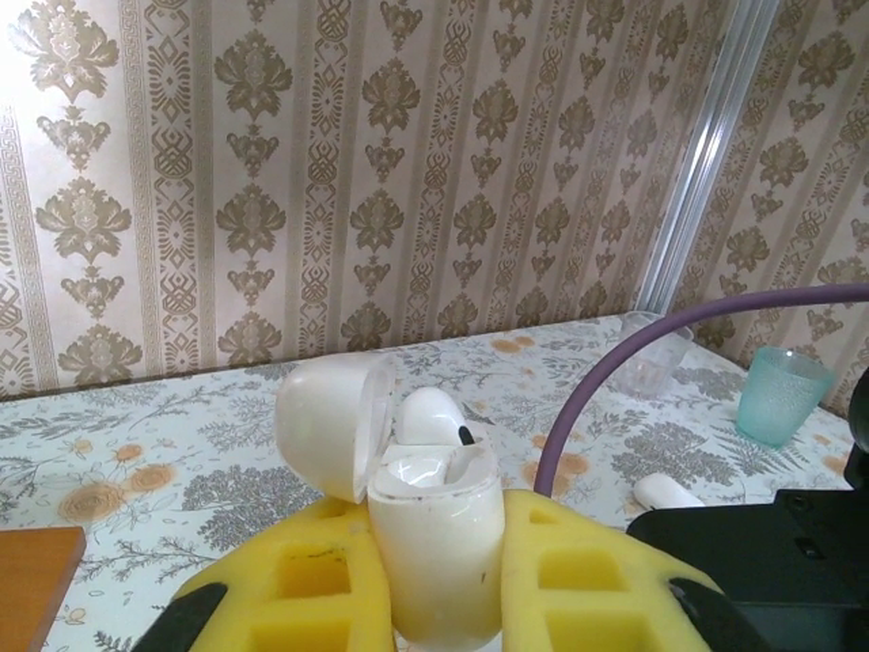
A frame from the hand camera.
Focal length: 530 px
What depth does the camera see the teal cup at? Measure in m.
0.564
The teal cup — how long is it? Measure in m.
0.111
